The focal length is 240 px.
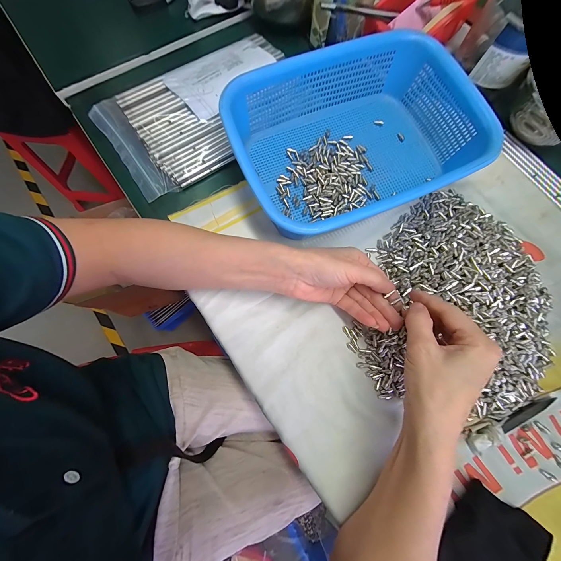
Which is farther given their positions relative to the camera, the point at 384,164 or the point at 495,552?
the point at 384,164

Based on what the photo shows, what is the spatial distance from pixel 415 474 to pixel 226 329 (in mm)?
205

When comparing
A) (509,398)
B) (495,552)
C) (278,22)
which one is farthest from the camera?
(278,22)

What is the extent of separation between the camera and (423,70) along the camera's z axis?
307 mm

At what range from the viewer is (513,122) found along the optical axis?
1.101 ft

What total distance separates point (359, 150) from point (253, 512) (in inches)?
21.64

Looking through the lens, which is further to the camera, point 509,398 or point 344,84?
point 344,84

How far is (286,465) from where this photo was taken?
0.396 m

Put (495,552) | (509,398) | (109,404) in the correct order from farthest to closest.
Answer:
1. (109,404)
2. (509,398)
3. (495,552)

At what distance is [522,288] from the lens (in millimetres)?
276

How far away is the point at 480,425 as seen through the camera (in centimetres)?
24.1

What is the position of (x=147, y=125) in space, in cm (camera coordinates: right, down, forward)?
(-17.9, -21.0, 32.3)

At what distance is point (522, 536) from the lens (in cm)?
20.9

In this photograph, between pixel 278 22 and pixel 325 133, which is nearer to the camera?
pixel 325 133

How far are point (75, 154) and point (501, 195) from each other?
116.3cm

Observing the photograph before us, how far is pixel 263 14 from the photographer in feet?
1.254

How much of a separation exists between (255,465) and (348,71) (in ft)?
1.979

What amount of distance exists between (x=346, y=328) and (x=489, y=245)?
0.652ft

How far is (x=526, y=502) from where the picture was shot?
0.226 meters

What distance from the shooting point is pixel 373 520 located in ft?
0.616

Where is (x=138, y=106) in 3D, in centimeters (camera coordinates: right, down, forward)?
(-19.7, -24.1, 33.2)

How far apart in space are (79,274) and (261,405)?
0.221 m

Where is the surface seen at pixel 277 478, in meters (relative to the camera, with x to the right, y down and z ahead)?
(-0.005, 0.319, 0.386)
